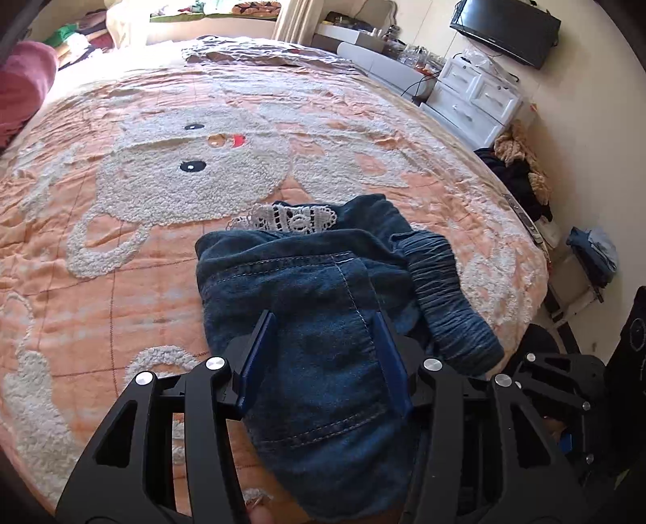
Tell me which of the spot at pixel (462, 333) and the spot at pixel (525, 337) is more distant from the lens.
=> spot at pixel (525, 337)
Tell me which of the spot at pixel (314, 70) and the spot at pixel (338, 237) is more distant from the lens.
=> spot at pixel (314, 70)
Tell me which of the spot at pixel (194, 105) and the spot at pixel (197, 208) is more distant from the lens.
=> spot at pixel (194, 105)
